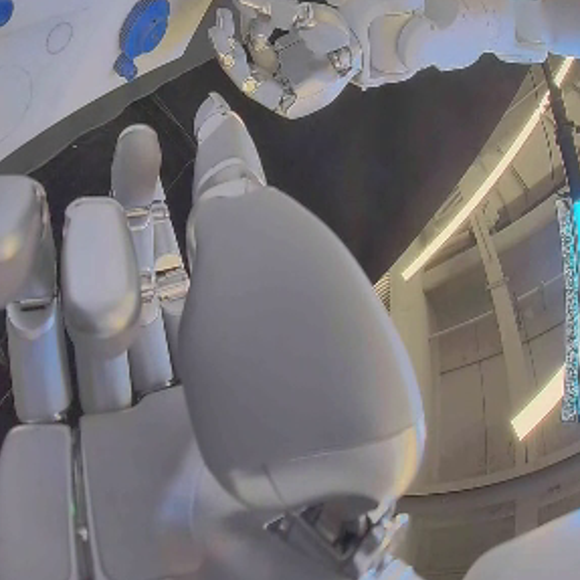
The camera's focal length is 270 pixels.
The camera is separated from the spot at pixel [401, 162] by 112.5 cm.
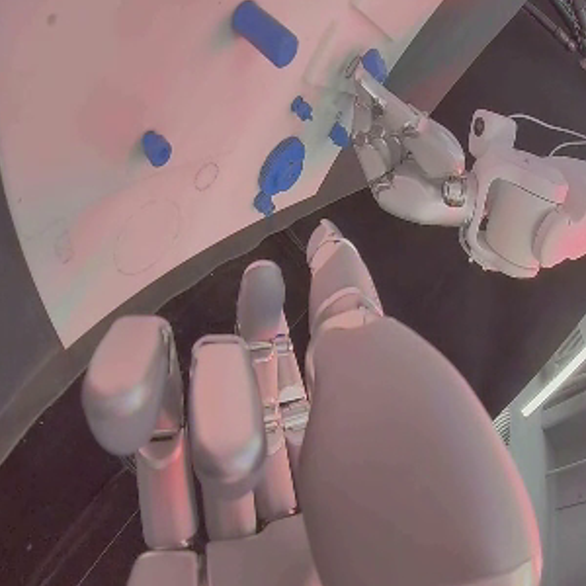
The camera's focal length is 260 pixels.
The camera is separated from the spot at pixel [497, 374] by 96.4 cm.
